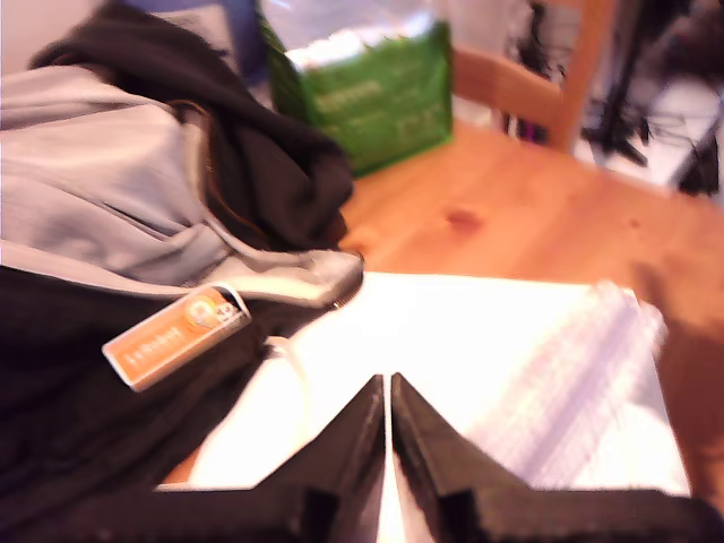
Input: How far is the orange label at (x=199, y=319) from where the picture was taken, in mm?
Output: Somewhere near 393 millimeters.
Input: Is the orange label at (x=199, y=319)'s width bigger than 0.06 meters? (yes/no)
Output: no
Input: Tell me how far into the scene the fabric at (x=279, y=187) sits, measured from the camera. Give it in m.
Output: Roughly 0.424 meters from the viewpoint.
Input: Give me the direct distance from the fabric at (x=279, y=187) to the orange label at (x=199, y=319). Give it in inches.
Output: I'd say 4.9 inches.
